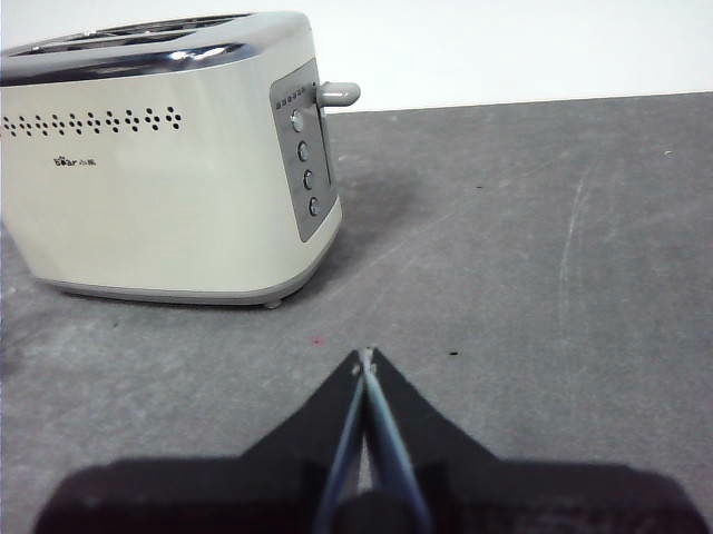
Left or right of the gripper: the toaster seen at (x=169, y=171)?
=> To reach the toaster seen at (x=169, y=171), the hand has to go left.
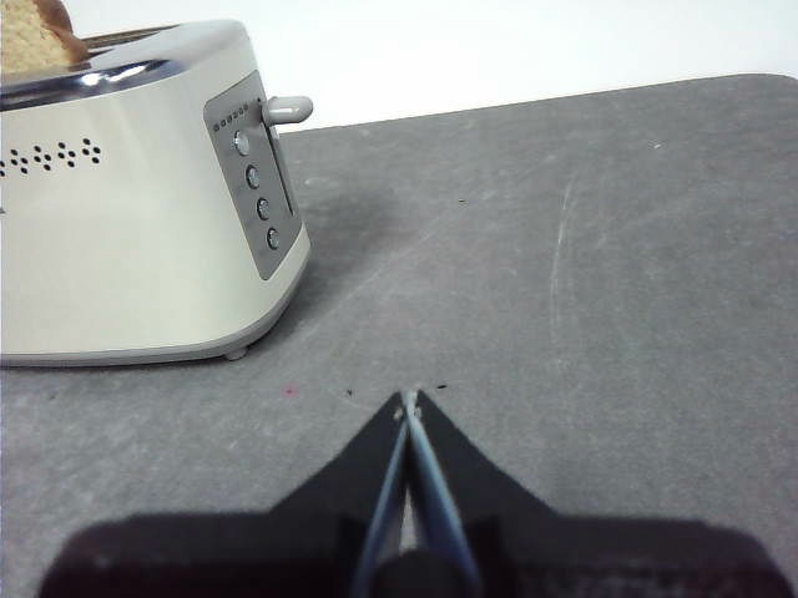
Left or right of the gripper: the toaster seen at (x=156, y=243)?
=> To reach the toaster seen at (x=156, y=243), the hand has to go left.
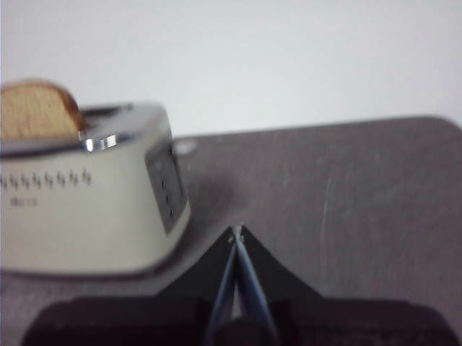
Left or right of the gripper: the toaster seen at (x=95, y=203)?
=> To reach the toaster seen at (x=95, y=203), the hand has to go left.
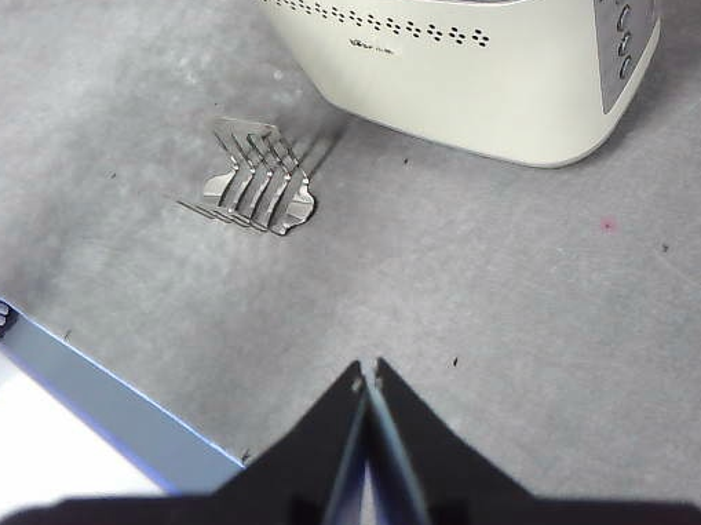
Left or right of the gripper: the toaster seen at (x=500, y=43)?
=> To reach the toaster seen at (x=500, y=43), the hand has to go right.
